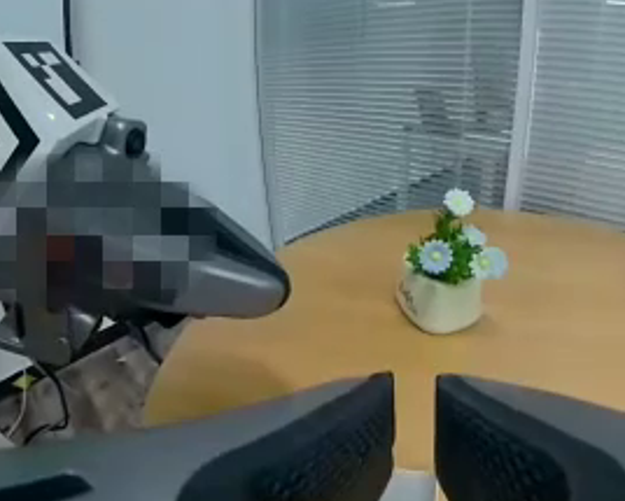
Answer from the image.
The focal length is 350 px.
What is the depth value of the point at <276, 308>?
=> Roughly 205 millimeters.
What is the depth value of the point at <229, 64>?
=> Roughly 1592 millimeters.
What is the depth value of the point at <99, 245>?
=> Roughly 163 millimeters.
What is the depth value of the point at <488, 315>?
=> Roughly 477 millimeters.
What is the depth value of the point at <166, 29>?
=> Roughly 1389 millimeters.
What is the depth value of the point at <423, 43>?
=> Roughly 914 millimeters.
